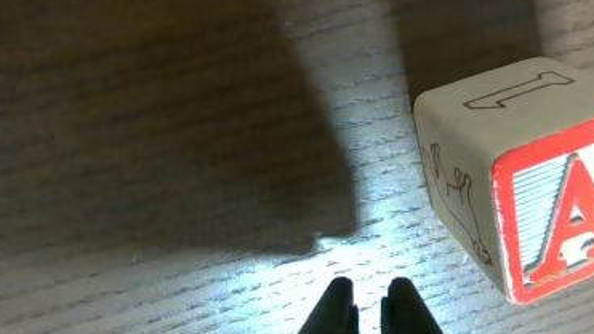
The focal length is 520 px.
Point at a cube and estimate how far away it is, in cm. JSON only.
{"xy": [538, 138], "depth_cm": 7.5}
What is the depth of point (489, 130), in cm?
8.1
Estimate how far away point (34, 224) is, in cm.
8.7
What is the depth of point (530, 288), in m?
0.08
